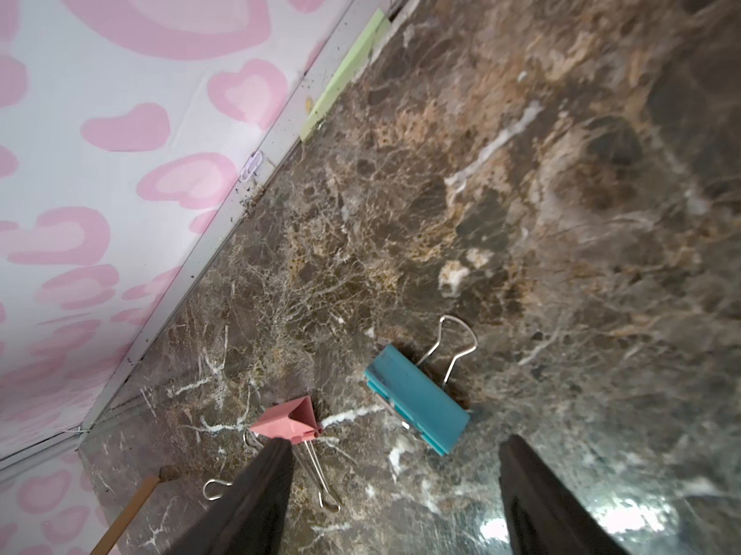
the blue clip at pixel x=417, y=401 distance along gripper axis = 1.7 inches
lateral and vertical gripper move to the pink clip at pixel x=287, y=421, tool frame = 2.6 inches to the left / 3.0 inches down
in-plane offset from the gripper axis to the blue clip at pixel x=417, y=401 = 0.4 inches to the right / 1.0 inches down
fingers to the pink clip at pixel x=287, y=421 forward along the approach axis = 3.0 inches
